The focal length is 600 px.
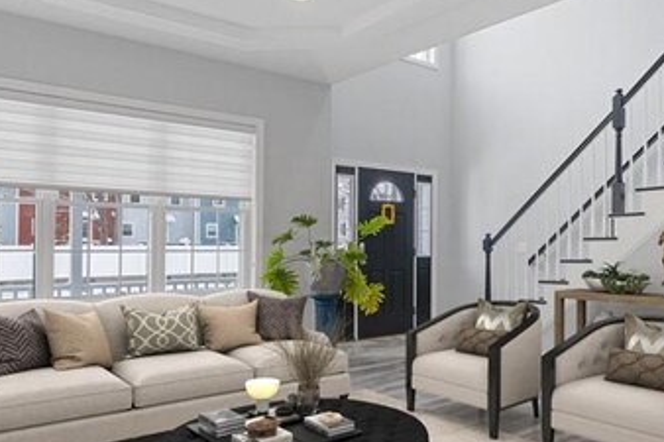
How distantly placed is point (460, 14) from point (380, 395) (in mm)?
2922

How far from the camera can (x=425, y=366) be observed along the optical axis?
13.4 ft

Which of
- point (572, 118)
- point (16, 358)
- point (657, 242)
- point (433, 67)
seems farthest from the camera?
point (433, 67)

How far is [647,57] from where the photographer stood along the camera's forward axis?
606 centimetres

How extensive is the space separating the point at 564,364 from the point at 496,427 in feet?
1.99

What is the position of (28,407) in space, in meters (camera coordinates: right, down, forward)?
(-1.55, 0.97, 3.16)

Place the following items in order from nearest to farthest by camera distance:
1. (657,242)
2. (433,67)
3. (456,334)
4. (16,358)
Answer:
(16,358) < (456,334) < (657,242) < (433,67)

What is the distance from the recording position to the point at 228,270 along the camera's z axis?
5706mm

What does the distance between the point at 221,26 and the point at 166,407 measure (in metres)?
3.01

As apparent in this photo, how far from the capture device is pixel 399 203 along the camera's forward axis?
7618 millimetres

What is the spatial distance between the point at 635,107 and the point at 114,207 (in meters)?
4.96

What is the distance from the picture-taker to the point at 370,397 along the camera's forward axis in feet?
15.1

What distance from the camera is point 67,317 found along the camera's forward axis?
3.76m

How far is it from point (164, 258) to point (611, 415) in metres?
3.84

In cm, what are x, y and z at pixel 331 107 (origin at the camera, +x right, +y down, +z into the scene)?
(1, -120, 657)

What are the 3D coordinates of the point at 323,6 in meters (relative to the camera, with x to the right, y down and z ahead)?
(-0.05, -1.54, 4.51)

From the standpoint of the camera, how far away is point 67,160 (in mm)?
4891

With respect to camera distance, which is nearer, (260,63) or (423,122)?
(260,63)

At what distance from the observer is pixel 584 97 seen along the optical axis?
6.59m

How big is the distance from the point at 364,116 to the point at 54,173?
365cm

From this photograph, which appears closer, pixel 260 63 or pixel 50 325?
pixel 50 325

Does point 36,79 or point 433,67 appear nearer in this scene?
point 36,79

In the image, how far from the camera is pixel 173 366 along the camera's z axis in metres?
3.70
